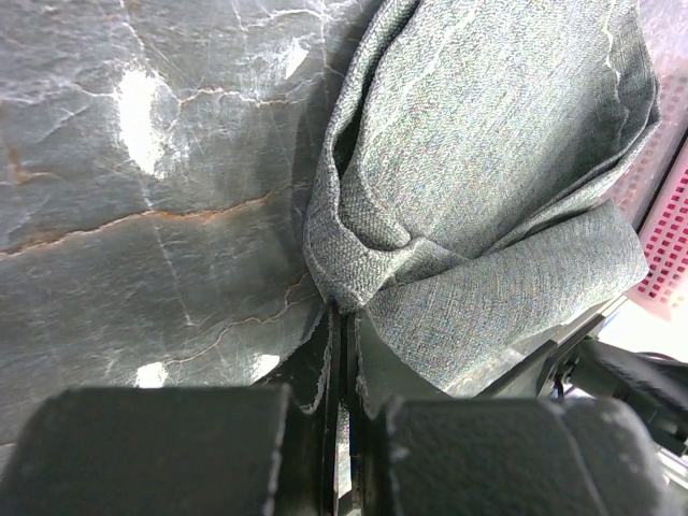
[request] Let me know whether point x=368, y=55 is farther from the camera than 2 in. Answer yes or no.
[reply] yes
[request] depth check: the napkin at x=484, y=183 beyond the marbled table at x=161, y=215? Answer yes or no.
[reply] yes
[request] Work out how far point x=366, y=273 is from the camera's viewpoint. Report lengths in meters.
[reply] Close to 0.128 m.
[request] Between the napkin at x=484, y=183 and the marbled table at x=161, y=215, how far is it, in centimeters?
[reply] About 14.5 cm, straight-line.
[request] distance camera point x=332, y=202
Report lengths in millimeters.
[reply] Depth: 125 mm.
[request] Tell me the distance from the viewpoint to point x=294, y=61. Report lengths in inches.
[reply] Depth: 4.1 in.
